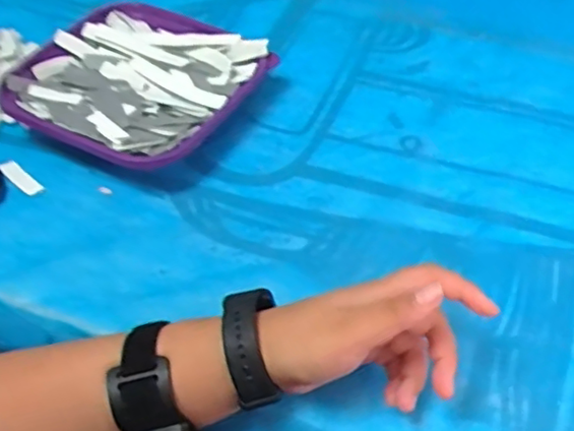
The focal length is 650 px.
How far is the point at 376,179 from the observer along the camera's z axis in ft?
1.750

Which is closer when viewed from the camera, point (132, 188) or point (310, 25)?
point (132, 188)

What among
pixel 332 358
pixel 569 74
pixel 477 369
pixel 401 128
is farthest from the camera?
pixel 569 74

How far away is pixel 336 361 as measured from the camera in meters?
0.345

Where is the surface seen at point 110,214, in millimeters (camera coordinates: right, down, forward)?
(-135, 0, 499)

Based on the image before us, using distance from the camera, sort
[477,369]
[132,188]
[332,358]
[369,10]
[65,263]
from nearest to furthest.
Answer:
1. [332,358]
2. [477,369]
3. [65,263]
4. [132,188]
5. [369,10]

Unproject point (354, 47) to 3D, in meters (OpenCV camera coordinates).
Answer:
(0.070, -0.174, 0.675)

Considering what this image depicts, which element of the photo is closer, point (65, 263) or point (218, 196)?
point (65, 263)

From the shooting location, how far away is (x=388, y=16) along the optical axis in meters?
0.729

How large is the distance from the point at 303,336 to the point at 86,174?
26.2cm

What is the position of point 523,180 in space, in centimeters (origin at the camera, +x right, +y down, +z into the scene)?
(20.0, -3.0, 54.2)

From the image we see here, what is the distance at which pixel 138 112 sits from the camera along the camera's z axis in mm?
544

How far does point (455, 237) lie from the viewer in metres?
0.491

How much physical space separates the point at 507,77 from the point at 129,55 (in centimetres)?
36.8

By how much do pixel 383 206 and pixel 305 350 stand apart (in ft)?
0.645

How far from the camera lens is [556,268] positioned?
0.476 m

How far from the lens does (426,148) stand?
0.568 metres

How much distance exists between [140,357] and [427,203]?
261 millimetres

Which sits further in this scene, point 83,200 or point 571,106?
point 571,106

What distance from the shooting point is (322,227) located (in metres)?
0.498

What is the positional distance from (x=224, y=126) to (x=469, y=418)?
301mm

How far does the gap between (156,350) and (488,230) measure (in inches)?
10.68

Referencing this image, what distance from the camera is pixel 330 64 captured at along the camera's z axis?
2.120ft
